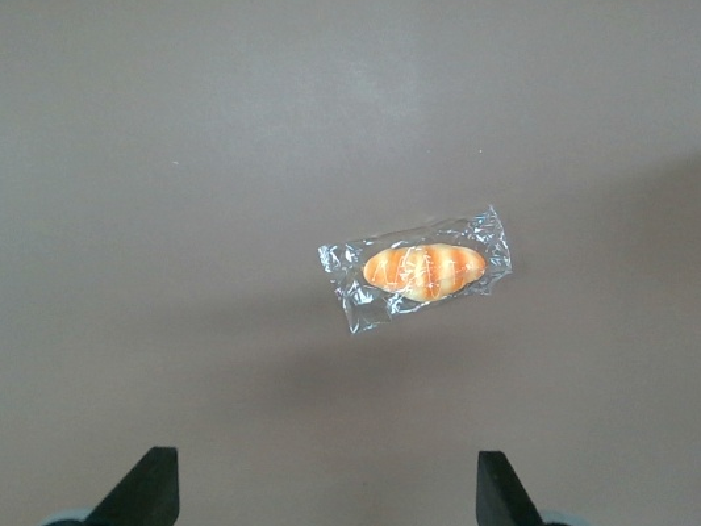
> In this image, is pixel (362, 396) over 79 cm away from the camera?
No
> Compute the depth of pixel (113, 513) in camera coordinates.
11.4 cm.
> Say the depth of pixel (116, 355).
I'd say 58.7 cm.
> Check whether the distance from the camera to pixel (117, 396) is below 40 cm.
No
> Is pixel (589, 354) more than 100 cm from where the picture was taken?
No
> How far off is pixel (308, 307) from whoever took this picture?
The camera is 57.9 cm from pixel (308, 307).
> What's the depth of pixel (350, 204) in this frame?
56.1 cm from the camera.
